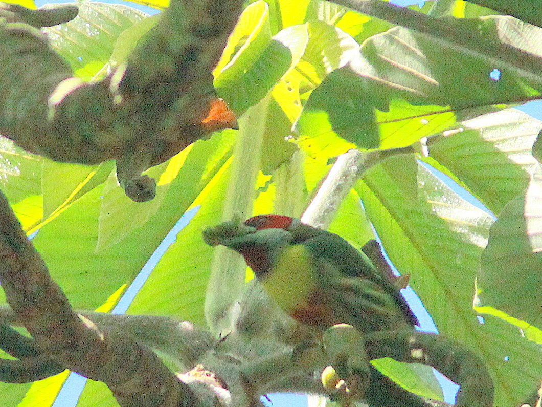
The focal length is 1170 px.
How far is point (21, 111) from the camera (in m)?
0.52
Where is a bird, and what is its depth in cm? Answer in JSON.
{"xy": [318, 276], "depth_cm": 73.0}
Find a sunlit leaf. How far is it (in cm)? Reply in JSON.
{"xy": [424, 85], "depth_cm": 69.9}
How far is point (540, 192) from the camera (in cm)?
70.6
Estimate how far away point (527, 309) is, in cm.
70.9
